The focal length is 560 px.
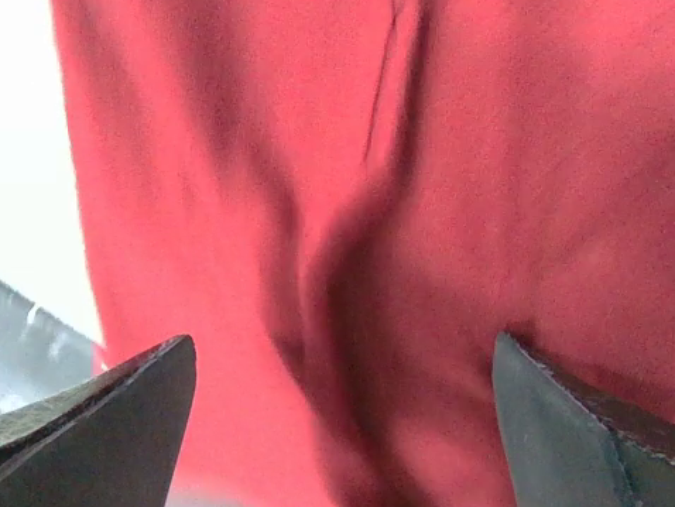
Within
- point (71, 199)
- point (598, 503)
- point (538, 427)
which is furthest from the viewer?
point (71, 199)

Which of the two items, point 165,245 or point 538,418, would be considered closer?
point 538,418

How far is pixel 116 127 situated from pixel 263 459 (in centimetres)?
12.3

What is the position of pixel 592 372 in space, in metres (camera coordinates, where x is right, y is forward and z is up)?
(0.060, 0.127, -0.028)

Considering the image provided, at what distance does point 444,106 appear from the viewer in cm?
12.7

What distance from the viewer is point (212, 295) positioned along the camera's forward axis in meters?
0.183

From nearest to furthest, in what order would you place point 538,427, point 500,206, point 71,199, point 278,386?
1. point 538,427
2. point 500,206
3. point 278,386
4. point 71,199

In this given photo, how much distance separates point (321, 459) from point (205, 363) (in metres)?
0.053

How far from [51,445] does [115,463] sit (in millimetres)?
23

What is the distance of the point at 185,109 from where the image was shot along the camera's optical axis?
6.22 inches

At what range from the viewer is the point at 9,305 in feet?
0.809

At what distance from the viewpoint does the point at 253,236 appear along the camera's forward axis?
0.539 feet

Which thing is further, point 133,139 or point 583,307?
point 133,139

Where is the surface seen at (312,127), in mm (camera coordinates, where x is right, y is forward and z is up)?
(-6, 144, 32)

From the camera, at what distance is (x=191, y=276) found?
0.608 ft

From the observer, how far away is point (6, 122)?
20.7 cm

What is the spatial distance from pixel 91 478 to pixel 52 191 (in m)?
0.145

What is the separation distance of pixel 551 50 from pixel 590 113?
0.015 meters

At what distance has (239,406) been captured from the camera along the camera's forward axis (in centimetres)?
19.5

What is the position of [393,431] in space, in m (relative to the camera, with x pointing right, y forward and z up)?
(0.017, 0.168, -0.055)

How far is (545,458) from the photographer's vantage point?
0.335 feet

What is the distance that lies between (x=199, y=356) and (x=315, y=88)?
10.6 cm
